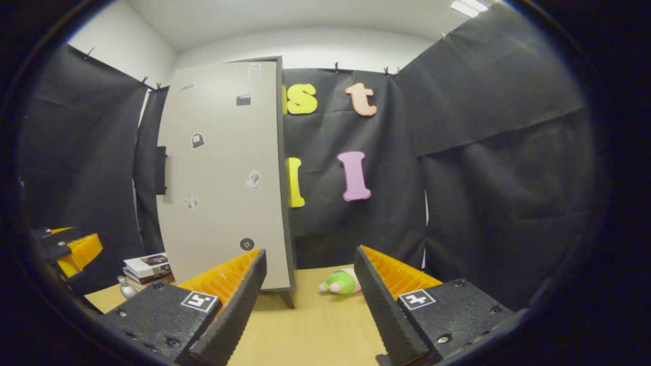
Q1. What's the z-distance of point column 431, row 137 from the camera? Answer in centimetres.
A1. 93.8 cm

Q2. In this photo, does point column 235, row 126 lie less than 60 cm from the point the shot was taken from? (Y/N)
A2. Y

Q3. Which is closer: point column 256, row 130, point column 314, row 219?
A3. point column 256, row 130

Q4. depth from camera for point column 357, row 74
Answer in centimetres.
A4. 109.5 cm

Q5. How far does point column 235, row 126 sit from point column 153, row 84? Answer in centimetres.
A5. 120.3 cm

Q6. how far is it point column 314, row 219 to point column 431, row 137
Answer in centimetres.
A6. 81.8 cm

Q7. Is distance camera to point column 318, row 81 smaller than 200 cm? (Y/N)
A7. Y

